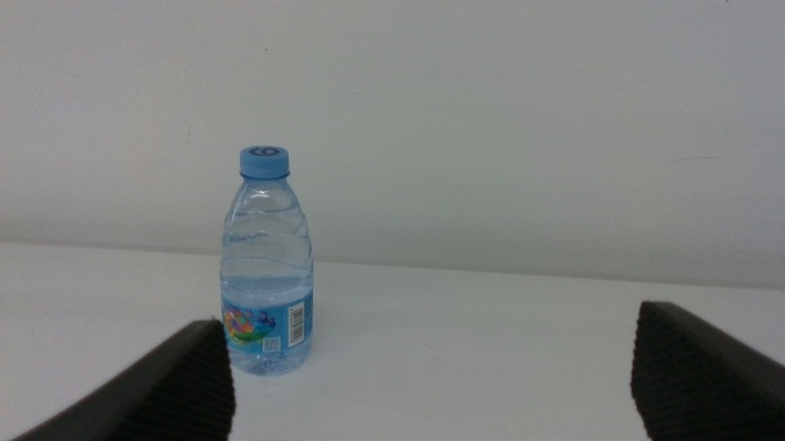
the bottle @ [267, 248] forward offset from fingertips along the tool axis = 11 inches
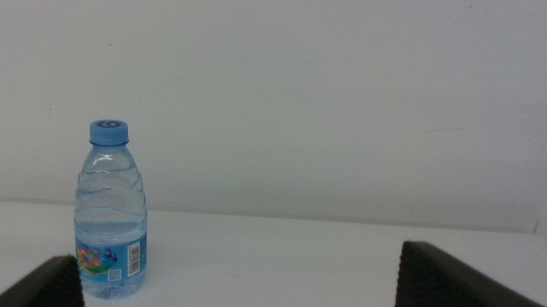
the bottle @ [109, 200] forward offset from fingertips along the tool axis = 11 inches
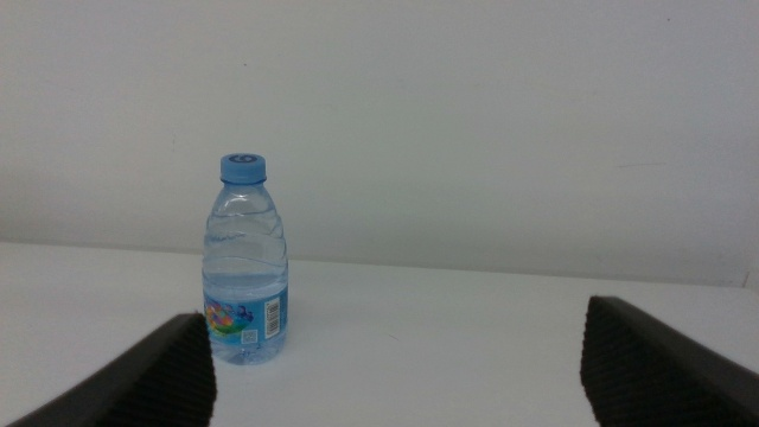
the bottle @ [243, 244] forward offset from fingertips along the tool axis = 11 inches
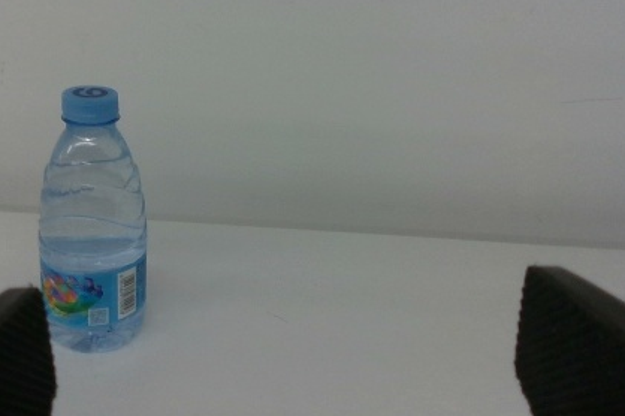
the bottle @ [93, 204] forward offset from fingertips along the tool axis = 11 inches
